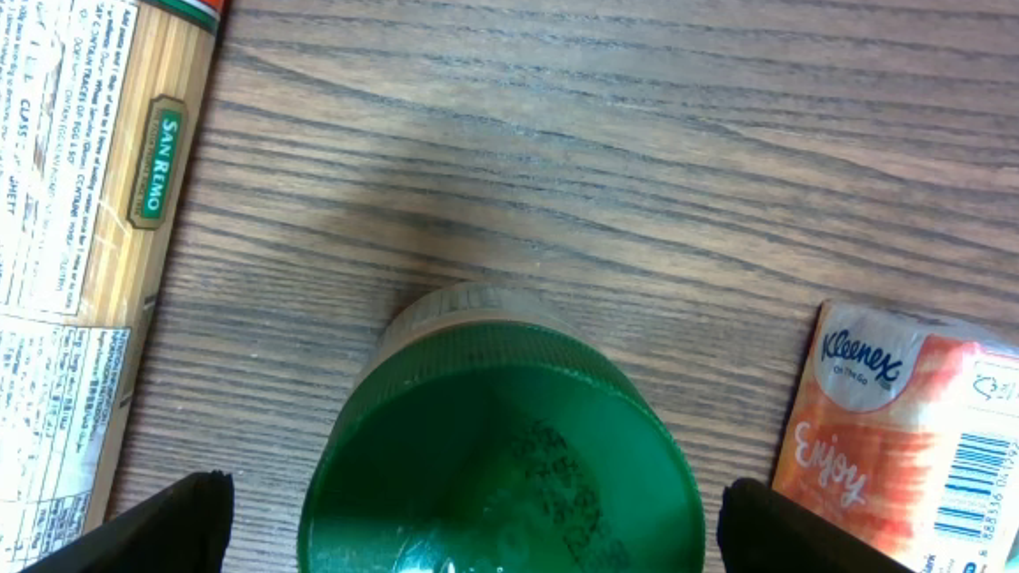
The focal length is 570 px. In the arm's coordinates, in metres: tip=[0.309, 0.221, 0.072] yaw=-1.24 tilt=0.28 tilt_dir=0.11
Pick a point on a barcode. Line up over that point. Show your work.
Barcode: at (974, 483)
Spot straight below the gripper: (476, 505)
Gap right in the image ≈ 0.111 m
Gap up in the image ≈ -0.010 m (as if seen from straight overhead; perspective puts the point's pixel above the landing spot)
Image right, in the arm's axes = (cos(yaw), sin(yaw)) = (cos(-1.24), sin(-1.24)) = (0.325, -0.946)
Image up, in the arm's axes = (-sin(yaw), cos(yaw)) = (0.946, 0.325)
Move = gap right × image right + gap up × image up = 0.111 × (0.325, -0.946) + (-0.010) × (0.946, 0.325) = (0.027, -0.108) m
New position = tip + move = (0.309, 0.221) + (0.027, -0.108) = (0.336, 0.113) m
Distance to move = √(0.027² + (-0.108)²) = 0.111 m
Lined up before moving (within 0.02 m)? 0.111 ≥ 0.02, so no
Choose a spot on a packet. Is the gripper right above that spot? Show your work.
Packet: at (915, 446)
Spot straight below the gripper: (476, 505)
Gap right in the image ≈ 0.101 m
Gap up in the image ≈ -0.004 m
Image right, in the arm's axes = (cos(yaw), sin(yaw)) = (cos(-1.24), sin(-1.24)) = (0.325, -0.946)
Image up, in the arm's axes = (-sin(yaw), cos(yaw)) = (0.946, 0.325)
Move = gap right × image right + gap up × image up = 0.101 × (0.325, -0.946) + (-0.004) × (0.946, 0.325) = (0.029, -0.097) m
New position = tip + move = (0.309, 0.221) + (0.029, -0.097) = (0.338, 0.124) m
Distance to move = √(0.029² + (-0.097)²) = 0.101 m
Lined up (within 0.02 m)? 0.101 ≥ 0.02, so no
